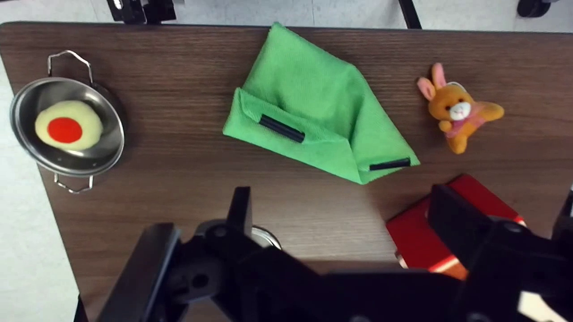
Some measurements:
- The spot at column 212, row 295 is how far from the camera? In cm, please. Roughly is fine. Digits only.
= 11
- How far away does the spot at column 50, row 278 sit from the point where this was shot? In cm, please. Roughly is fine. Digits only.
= 132
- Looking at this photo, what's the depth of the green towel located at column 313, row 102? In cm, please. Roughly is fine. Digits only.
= 33
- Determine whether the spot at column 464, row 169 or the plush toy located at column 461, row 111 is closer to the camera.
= plush toy located at column 461, row 111
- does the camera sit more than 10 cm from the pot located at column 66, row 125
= yep
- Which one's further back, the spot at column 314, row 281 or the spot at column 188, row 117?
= spot at column 188, row 117
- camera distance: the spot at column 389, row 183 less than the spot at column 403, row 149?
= nope
